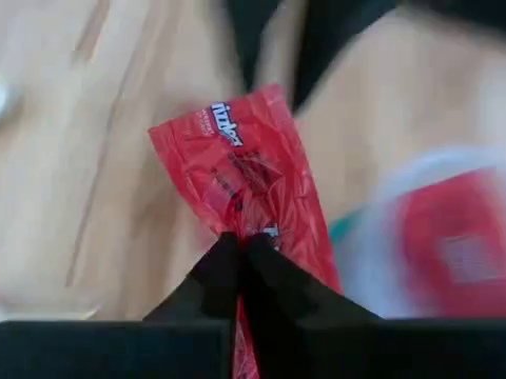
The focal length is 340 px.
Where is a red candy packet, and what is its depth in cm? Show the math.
Position in the image: (235, 173)
Edge pixels: (205, 223), (313, 184)
Apparent size = √((313 − 205)² + (223 − 184)²) = 115 px
Physical size ≈ 3.8 cm
Depth = focal length × physical size ÷ apparent size = 340 × 3.8 ÷ 115 = 11.2 cm
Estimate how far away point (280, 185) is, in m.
0.11
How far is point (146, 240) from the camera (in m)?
0.22
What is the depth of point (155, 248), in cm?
21.5
